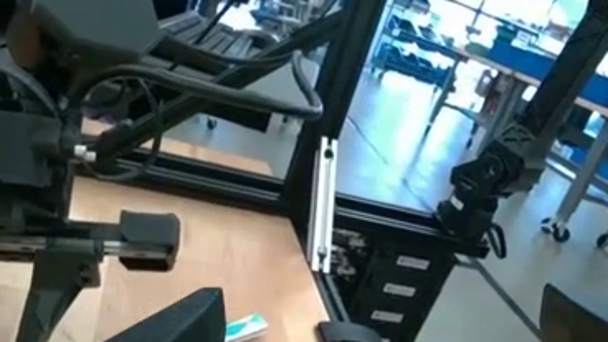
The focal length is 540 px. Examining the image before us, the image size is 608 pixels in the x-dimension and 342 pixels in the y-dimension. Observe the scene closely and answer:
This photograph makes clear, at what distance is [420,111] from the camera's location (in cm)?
482.5

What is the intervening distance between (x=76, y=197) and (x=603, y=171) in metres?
3.78

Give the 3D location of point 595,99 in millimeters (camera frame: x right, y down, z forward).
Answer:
(1874, -455, 3367)

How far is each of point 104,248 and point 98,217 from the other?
0.22m

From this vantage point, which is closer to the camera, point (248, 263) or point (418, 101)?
point (248, 263)

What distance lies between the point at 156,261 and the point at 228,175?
32.1 centimetres

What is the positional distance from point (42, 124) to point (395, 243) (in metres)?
0.49

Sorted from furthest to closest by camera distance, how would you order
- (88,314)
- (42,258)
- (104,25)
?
(88,314) > (42,258) > (104,25)

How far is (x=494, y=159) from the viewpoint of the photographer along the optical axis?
2.159ft

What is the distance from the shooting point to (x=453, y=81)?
476.1 centimetres

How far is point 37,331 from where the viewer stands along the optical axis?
0.27 meters

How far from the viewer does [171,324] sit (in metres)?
0.09

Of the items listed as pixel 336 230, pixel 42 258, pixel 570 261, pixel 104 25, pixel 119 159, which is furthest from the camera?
pixel 570 261

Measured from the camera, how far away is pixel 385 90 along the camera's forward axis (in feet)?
16.01

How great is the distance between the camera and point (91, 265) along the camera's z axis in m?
0.28

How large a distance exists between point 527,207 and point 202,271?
418.1 cm

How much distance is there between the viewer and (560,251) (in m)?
3.46

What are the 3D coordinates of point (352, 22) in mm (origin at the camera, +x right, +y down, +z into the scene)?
(51, -151, 558)

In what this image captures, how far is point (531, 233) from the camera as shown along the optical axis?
360.7 cm

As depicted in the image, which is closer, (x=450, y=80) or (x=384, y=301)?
(x=384, y=301)

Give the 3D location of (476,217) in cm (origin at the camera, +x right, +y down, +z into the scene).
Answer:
(22.7, 6.1, 68.9)

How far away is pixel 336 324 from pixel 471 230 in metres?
0.33
